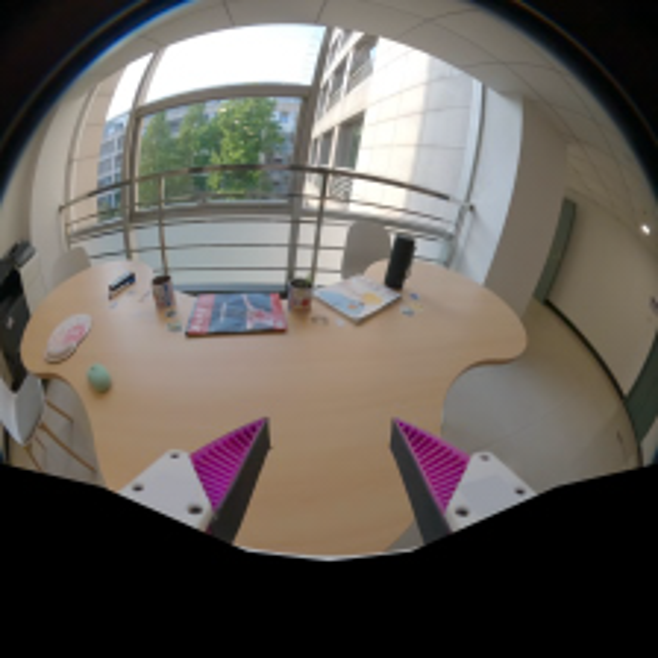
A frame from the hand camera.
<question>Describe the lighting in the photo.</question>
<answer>Bright daylight from the window.</answer>
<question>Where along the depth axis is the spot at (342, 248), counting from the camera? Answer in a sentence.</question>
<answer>The photo places the spot at (342, 248) at a depth of 6.8 feet.</answer>
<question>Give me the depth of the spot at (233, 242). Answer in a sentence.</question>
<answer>In camera coordinates, the spot at (233, 242) has a depth of 6.3 feet.</answer>
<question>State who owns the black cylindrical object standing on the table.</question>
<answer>The photo can't show who owns the black cylindrical object.</answer>
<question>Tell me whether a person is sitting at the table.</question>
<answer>No, nobody is sitting at the table.</answer>
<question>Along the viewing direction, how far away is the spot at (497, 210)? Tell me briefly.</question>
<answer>The camera depth at the spot at (497, 210) is 5.4 feet.</answer>
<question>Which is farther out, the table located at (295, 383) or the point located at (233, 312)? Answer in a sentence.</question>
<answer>From the camera's viewpoint, the farther of the table located at (295, 383) and the point located at (233, 312) is the point located at (233, 312).</answer>
